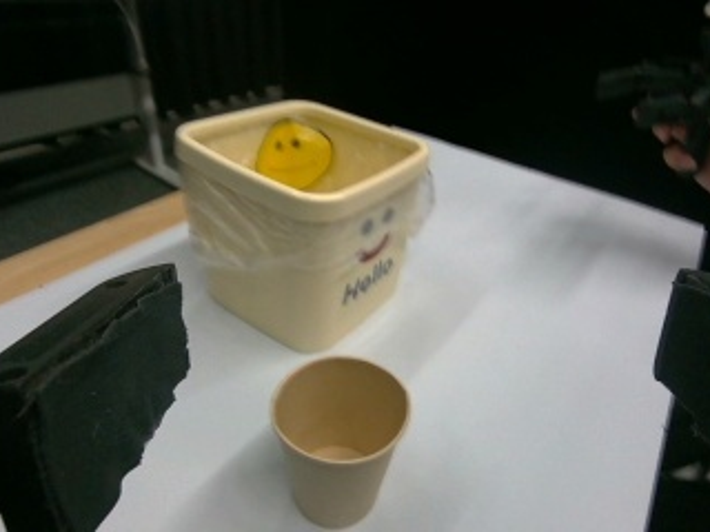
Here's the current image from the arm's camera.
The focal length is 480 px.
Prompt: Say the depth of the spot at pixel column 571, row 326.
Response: about 448 mm

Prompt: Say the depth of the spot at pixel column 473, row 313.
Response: about 456 mm

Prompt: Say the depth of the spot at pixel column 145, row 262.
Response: about 490 mm

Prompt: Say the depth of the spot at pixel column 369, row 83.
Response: about 1241 mm

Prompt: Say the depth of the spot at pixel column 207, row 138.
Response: about 397 mm

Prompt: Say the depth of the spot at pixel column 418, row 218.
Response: about 428 mm

